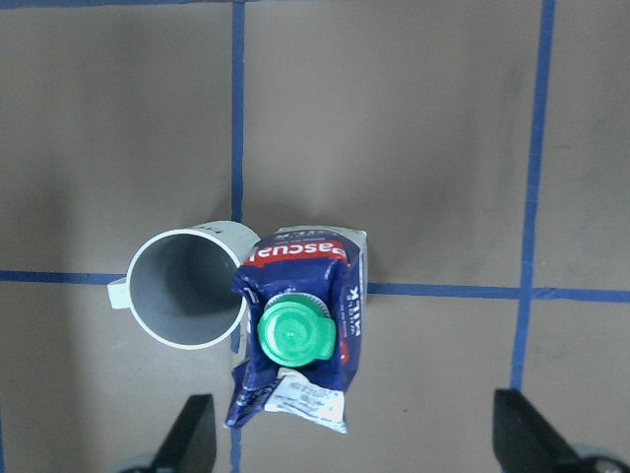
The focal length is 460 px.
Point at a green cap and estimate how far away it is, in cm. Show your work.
Location: (296, 325)
Edge pixels: (286, 292), (305, 364)
Size in the image = sqrt((305 - 286)^2 + (364 - 292)^2) = 74 px
True size ≈ 3.2 cm
Depth = focal length * true size / size in the image = 460 * 3.2 / 74 = 19.9 cm
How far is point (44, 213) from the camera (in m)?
0.405
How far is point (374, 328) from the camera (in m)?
0.394
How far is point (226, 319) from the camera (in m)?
0.344
